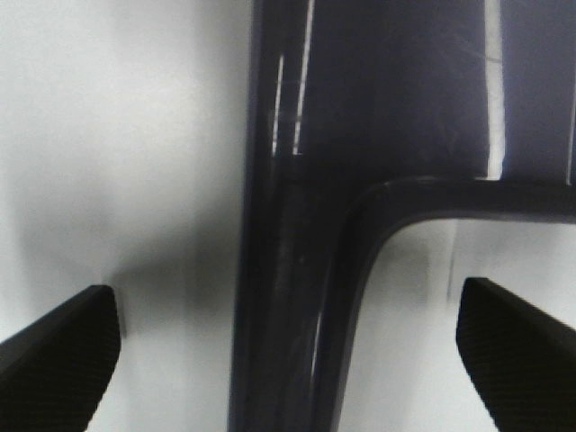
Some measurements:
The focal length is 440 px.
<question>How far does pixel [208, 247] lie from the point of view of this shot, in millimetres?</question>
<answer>132 mm</answer>
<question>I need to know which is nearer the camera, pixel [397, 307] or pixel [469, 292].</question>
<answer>Pixel [469, 292]</answer>
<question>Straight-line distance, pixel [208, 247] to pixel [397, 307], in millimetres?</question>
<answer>65 mm</answer>
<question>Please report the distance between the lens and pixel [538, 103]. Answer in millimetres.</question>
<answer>125 mm</answer>
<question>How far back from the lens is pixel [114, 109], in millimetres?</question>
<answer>119 mm</answer>
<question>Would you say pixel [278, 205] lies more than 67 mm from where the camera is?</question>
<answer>Yes</answer>
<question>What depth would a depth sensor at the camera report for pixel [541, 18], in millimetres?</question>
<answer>117 mm</answer>
